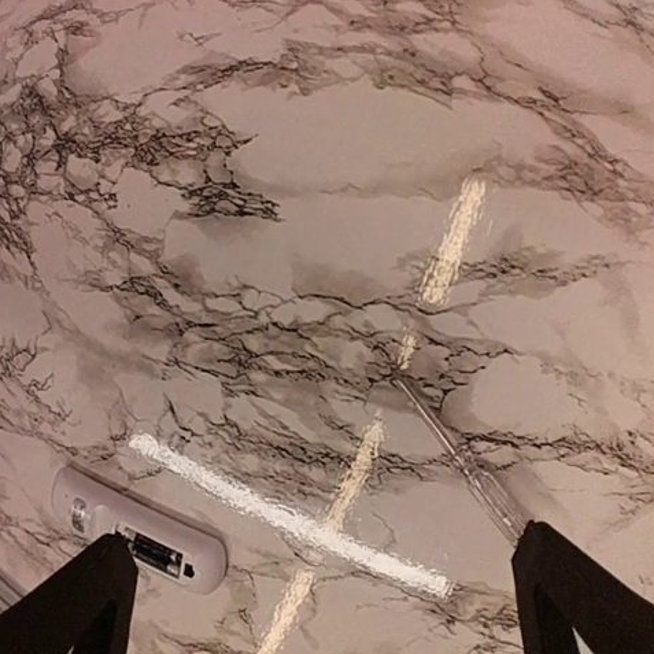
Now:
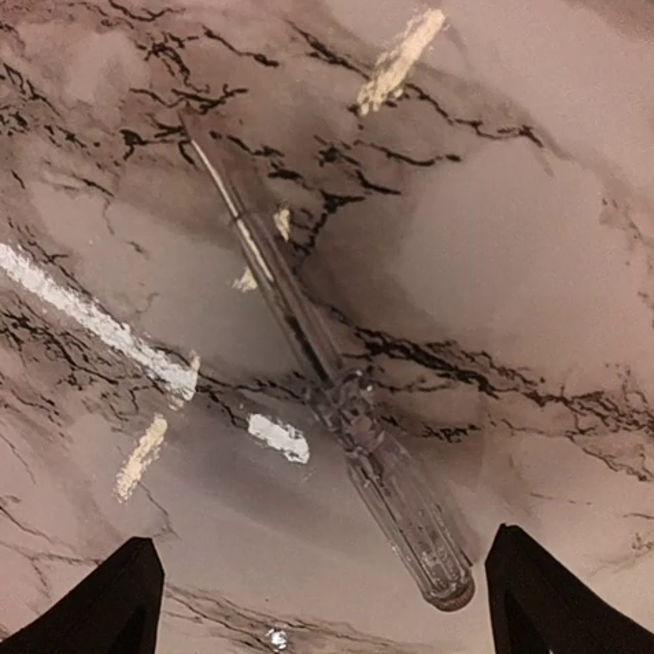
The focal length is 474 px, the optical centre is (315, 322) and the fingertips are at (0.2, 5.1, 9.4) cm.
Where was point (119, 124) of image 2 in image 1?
[366, 375]
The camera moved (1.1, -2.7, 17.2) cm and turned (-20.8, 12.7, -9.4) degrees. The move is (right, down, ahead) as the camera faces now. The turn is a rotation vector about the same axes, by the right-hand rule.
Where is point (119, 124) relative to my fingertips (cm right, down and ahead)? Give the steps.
In image 1: (366, 375)
Lens distortion: too large to triangulate
Depth ≈ 8.2 cm
Right of the camera ≈ -3.8 cm
Down from the camera ≈ -3.9 cm
Offset = (right, down, depth) - fingertips = (-3.8, -3.9, 8.2) - (0.2, 5.1, 9.4) = (-4.0, -9.0, -1.2) cm
Between the fingers? no
